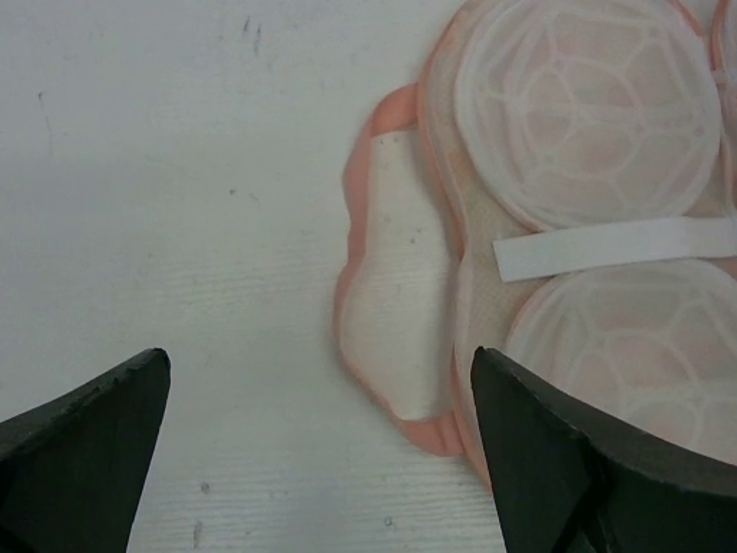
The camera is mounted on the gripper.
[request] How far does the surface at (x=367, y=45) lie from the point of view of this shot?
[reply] 32.0 centimeters
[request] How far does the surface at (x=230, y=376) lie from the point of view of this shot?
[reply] 28.7 centimeters
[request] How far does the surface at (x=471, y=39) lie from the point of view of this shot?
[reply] 31.3 centimeters
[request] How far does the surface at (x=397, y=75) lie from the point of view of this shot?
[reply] 31.7 centimeters
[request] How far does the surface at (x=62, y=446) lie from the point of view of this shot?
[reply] 9.1 centimeters
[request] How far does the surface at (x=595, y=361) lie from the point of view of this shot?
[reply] 28.1 centimeters
